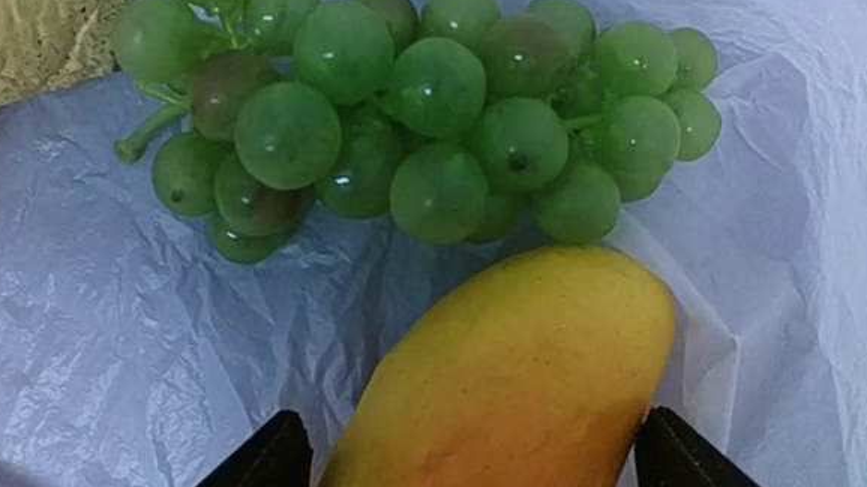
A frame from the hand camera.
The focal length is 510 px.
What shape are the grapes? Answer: They are round, like small balls.
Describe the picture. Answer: A bunch of green grapes and a yellow-orange mango are on a crinkled, pale plastic-like sheet, with dark gripper fingertips on either side of the mango.
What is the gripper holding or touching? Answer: A yellow-orange mango
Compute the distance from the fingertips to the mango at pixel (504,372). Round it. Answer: 1 inch
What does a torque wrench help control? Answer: How tightly a bolt is turned
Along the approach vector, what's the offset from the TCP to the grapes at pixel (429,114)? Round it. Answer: 1 inch
